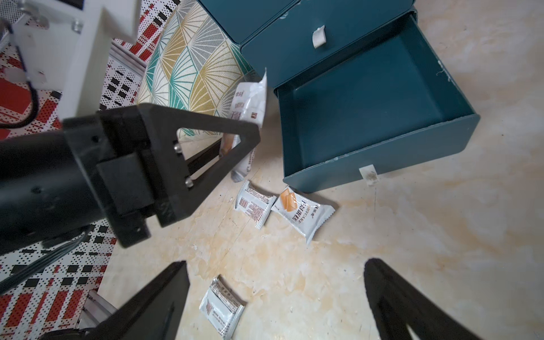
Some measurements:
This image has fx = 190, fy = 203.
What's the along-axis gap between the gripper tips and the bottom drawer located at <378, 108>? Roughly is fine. 0.21 m
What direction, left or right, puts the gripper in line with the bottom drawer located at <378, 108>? right
